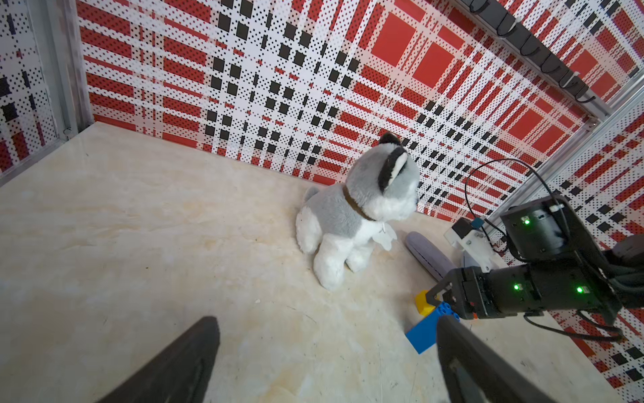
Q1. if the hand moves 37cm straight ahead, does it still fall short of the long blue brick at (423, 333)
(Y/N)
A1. N.

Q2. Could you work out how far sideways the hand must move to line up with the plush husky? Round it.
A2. Right: 5cm.

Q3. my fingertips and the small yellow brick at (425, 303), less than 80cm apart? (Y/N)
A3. Y.

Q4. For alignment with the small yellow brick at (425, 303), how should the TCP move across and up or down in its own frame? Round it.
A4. Right: 18cm; down: 26cm.

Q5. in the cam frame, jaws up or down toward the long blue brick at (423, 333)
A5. Down.

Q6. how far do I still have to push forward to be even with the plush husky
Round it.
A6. 23cm.

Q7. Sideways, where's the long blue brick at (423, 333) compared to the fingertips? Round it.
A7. Right: 15cm.

